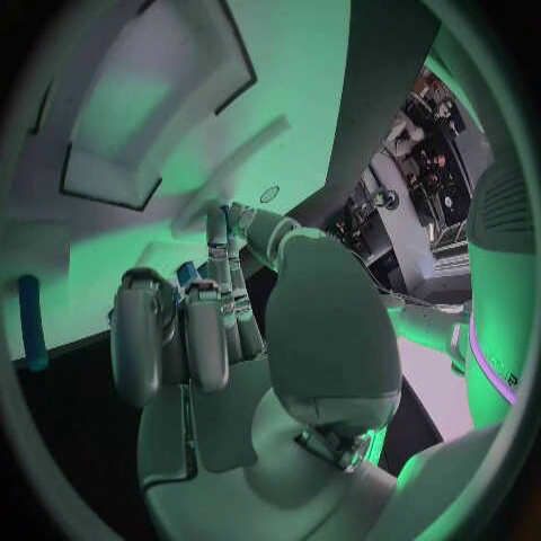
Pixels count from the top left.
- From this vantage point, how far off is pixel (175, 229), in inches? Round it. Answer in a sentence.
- The range from the camera to pixel (175, 229) is 4in.
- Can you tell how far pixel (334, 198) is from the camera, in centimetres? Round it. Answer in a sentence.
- From the viewpoint of this photo, pixel (334, 198) is 35cm away.
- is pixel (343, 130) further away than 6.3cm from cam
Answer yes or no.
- Yes
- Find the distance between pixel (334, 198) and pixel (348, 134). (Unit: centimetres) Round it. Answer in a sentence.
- The straight-line distance between pixel (334, 198) and pixel (348, 134) is 23cm.
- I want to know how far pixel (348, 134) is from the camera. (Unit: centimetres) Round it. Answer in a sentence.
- From the viewpoint of this photo, pixel (348, 134) is 13cm away.
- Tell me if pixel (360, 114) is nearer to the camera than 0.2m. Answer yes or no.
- Yes
